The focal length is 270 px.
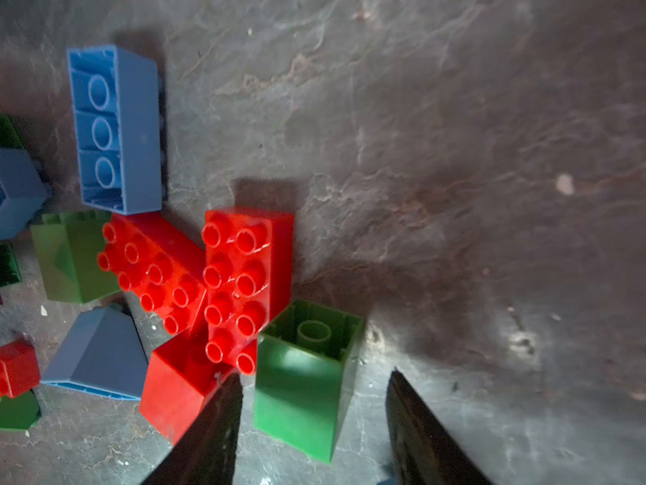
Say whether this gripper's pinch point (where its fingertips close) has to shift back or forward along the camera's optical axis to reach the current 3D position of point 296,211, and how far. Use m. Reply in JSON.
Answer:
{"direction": "forward", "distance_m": 0.021}

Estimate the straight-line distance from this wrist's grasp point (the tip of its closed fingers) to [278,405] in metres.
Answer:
0.013

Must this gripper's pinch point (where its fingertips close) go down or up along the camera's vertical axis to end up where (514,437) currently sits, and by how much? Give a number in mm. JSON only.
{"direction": "down", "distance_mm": 18}

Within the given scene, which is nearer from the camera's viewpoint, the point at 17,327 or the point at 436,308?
the point at 436,308

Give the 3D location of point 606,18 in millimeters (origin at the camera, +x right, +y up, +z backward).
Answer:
(75, 55, -74)

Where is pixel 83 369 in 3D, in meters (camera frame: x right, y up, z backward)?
(-0.130, -0.064, -0.143)

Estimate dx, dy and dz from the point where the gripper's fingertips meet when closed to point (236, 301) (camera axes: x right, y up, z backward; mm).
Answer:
(-31, 25, -19)

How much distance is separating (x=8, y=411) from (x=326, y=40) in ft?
1.194

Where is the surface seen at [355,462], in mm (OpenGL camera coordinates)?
(15, -96, -131)

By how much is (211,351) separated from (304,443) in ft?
0.172

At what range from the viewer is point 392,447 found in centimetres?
9.3

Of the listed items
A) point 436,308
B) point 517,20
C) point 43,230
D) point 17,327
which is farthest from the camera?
point 17,327

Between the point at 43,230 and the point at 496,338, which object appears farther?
the point at 43,230

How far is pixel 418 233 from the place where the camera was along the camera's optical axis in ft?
0.331

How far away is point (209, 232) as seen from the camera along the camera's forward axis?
4.22 inches

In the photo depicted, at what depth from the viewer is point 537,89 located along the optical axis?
0.082 metres

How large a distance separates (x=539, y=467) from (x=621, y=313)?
0.059 m

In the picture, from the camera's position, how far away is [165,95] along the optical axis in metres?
0.127

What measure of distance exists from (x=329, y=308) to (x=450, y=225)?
0.056m

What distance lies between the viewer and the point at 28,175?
162 mm

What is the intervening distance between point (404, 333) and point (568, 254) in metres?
0.058

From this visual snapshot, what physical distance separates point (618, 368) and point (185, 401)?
15.7 centimetres

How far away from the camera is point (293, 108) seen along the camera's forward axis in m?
0.107

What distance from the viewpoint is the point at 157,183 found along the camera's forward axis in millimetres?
130

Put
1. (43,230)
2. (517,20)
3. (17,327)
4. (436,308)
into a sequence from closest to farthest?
(517,20) < (436,308) < (43,230) < (17,327)

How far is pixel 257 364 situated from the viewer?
0.324ft

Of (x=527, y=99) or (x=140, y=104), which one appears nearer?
(x=527, y=99)
